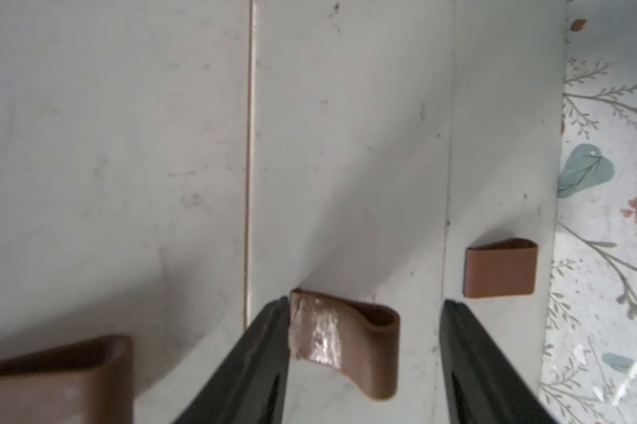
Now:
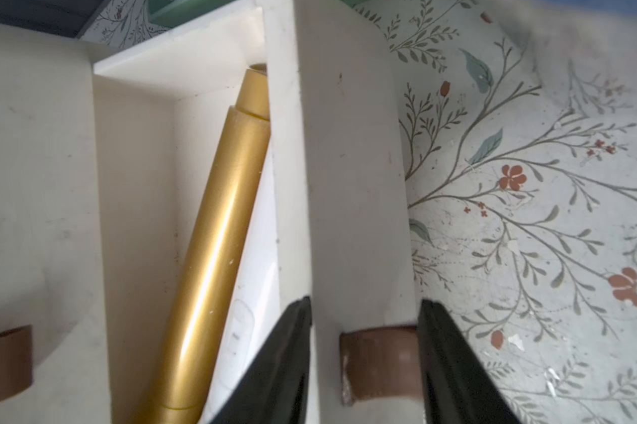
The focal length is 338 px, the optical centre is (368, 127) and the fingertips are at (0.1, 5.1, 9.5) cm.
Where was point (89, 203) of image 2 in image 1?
[231, 152]
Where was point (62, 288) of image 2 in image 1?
[185, 281]
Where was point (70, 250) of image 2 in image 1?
[199, 225]
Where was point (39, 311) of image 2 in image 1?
[153, 311]
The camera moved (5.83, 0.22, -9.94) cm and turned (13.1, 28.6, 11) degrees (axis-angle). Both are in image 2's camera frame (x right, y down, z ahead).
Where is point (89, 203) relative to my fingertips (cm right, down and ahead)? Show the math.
Same point in image 1: (231, 152)
Lens distortion: small
With the camera's turn undone = (231, 152) rotated by (-13.1, -28.6, -11) degrees = (-44, 330)
Shift in x = -44 − 89 = -133 px
Pixels from centre = -44 − 368 = -412 px
Depth = (focal length × move right − pixels from centre × move ahead) ÷ shift = (338 × 5.83 − (-412) × (-9.94)) ÷ (-133) = (1970.54 − 4095.28) ÷ (-133) = -2124.74 ÷ (-133) = 16.0 cm
Right of the camera ≈ -13.2 cm
Down from the camera ≈ 3.4 cm
From the fingertips = (right, down, depth) − fingertips = (-13.2, 3.4, 16.0) − (0.1, 5.1, 9.5) = (-13.3, -1.7, 6.5) cm
Between the fingers? no
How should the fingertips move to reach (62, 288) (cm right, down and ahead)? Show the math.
Same point in image 1: (185, 281)
Lens distortion: small
With the camera's turn undone = (185, 281) rotated by (-13.1, -28.6, -11) degrees = (-168, 636)
Shift in y = 636 − 288 = 348 px
Pixels from centre = 636 − 127 = 509 px
Depth = (focal length × move down − pixels from centre × move ahead) ÷ shift = (338 × 0.22 − 509 × (-9.94)) ÷ 348 = (74.36 − (-5059.46)) ÷ 348 = 5133.82 ÷ 348 = 14.8 cm
Right of the camera ≈ -13.5 cm
Down from the camera ≈ 6.6 cm
From the fingertips = (right, down, depth) − fingertips = (-13.5, 6.6, 14.8) − (0.1, 5.1, 9.5) = (-13.6, 1.5, 5.3) cm
Between the fingers? no
